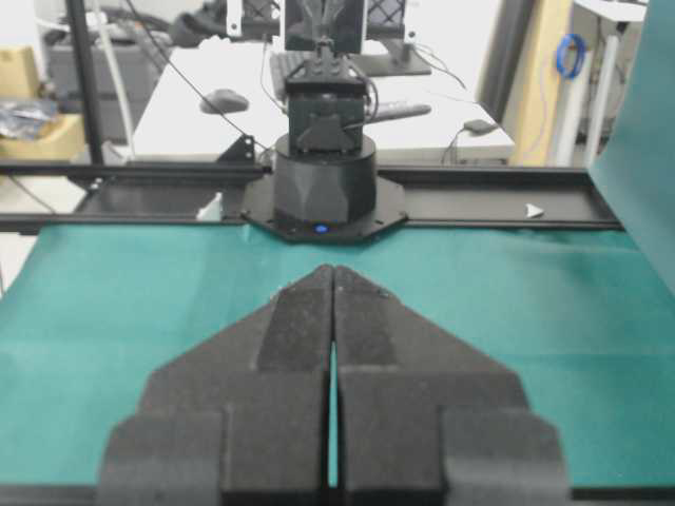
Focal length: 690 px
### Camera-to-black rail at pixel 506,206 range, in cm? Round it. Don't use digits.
eighty-eight centimetres

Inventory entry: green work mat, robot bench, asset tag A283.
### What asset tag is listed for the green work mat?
The asset tag listed for the green work mat is A283.

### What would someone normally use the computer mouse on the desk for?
It is normally used to move the pointer and click on things on a computer screen.

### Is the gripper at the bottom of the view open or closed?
The gripper is closed, with its two fingers almost touching.

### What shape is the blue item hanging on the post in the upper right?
It is shaped like a ring.

